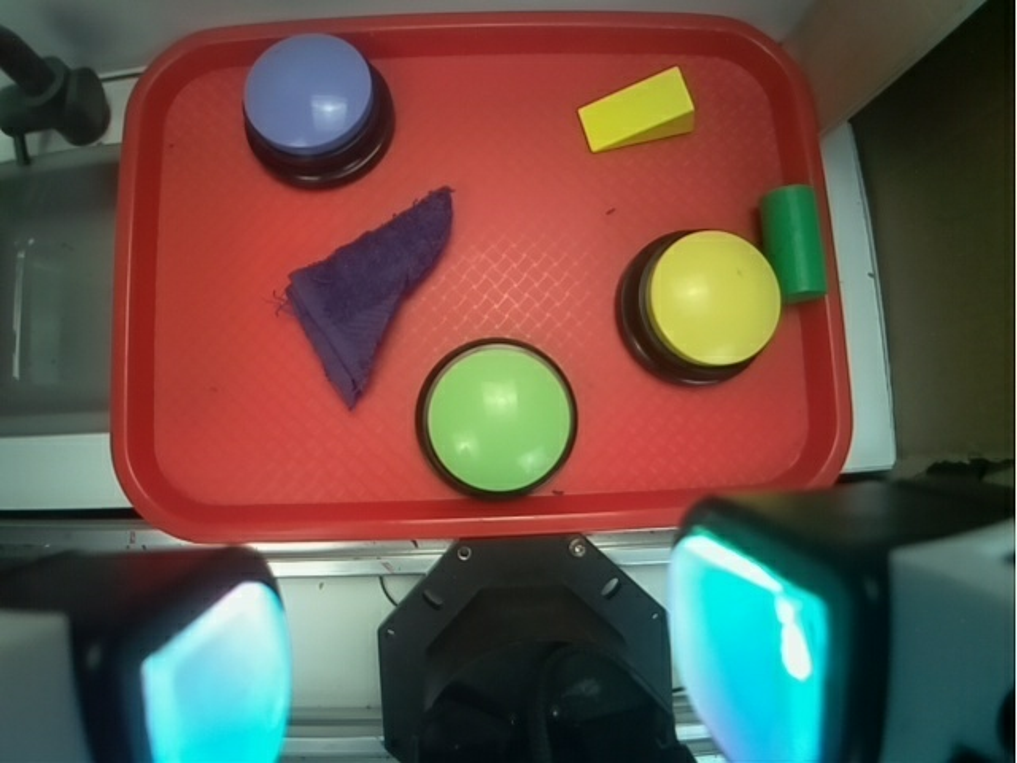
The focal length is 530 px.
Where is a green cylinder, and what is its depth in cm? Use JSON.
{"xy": [792, 244], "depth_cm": 30.6}
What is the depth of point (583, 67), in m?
0.33
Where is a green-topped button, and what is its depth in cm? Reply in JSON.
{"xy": [498, 415], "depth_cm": 27.7}
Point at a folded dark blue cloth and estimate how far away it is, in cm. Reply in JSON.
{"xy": [361, 294], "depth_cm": 31.3}
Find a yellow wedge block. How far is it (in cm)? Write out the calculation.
Location: (636, 113)
Opposite edges: (583, 132), (690, 96)
Apparent size = sqrt((690 - 583)^2 + (132 - 96)^2) = 113 px
Physical size ≈ 7.0 cm
Distance = focal length * physical size / apparent size = 530 * 7.0 / 113 = 32.8 cm
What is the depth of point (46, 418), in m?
0.32
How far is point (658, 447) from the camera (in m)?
0.31
